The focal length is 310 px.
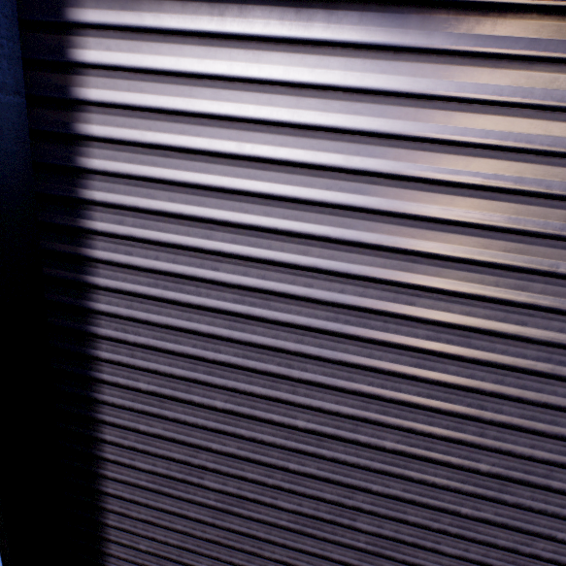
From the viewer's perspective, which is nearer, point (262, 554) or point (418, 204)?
point (418, 204)

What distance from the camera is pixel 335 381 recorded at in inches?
57.1

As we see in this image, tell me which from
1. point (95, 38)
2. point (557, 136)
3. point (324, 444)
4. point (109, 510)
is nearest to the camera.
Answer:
point (557, 136)

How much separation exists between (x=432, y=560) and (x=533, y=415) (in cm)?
98

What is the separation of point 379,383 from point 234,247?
0.89m

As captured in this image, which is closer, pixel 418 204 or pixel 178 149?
pixel 418 204

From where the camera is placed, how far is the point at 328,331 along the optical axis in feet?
4.54

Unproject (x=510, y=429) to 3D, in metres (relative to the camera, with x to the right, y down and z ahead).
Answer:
(0.98, 0.63, 1.38)

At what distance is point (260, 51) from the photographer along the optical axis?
1105mm

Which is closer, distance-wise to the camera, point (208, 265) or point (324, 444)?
point (208, 265)

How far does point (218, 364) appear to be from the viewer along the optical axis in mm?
1533

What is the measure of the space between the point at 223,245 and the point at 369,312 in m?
0.69

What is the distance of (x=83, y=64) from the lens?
1.22 m

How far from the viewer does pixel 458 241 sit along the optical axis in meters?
1.18

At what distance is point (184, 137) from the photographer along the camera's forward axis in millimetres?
1240

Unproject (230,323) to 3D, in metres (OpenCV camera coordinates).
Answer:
(-0.25, 0.19, 1.46)

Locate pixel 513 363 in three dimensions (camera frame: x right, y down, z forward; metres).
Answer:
(0.94, 0.33, 1.29)

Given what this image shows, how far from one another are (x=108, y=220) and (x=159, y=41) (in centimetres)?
76

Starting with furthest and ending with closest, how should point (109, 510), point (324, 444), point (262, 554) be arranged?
point (109, 510) > point (262, 554) > point (324, 444)

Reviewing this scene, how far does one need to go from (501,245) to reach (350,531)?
1626 millimetres

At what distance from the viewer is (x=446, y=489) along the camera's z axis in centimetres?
152

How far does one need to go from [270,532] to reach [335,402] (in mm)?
965

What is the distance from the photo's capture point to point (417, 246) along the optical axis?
1.21 metres
